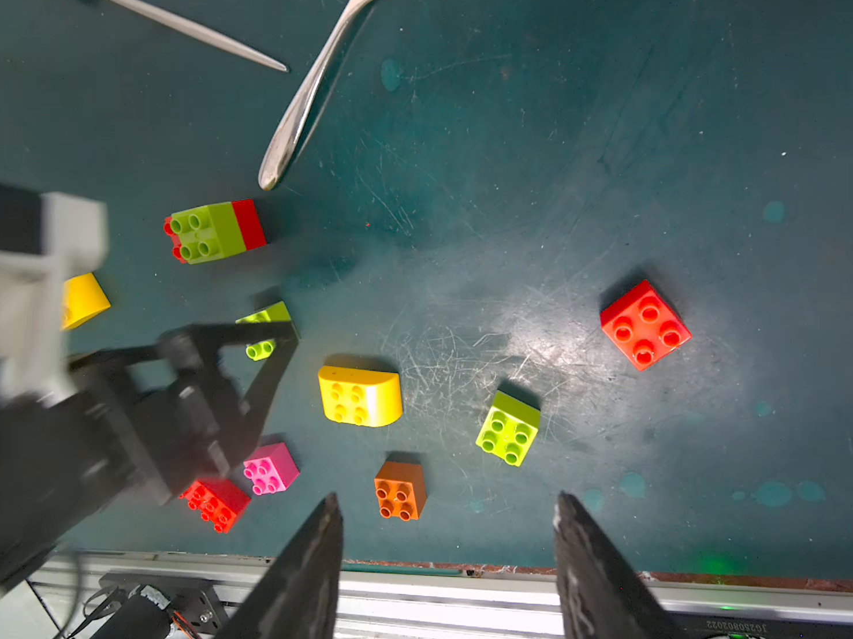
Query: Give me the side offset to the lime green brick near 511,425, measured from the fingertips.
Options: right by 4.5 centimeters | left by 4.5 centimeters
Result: right by 4.5 centimeters
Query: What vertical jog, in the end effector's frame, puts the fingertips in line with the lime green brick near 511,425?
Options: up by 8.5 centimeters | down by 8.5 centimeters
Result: down by 8.5 centimeters
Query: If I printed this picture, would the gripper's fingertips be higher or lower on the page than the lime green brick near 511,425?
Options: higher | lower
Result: lower
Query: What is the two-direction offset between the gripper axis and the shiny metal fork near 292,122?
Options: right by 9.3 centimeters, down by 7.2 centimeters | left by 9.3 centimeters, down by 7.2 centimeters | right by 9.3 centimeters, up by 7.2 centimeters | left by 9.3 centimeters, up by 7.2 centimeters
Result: left by 9.3 centimeters, up by 7.2 centimeters
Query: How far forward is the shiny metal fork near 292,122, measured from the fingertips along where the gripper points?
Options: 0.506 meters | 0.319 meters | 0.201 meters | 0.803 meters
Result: 0.201 meters
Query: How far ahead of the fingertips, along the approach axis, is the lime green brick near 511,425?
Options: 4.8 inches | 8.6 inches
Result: 4.8 inches
